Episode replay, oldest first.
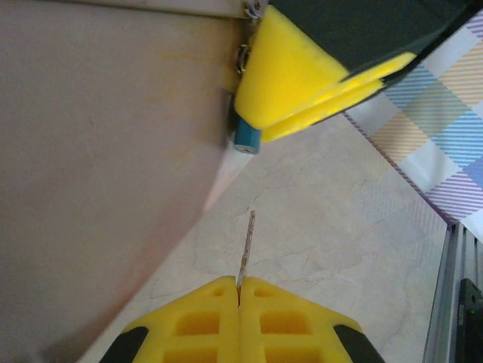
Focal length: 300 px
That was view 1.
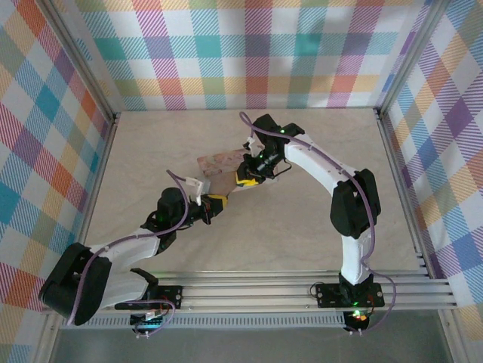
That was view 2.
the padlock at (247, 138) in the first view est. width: 1.0 centimetres
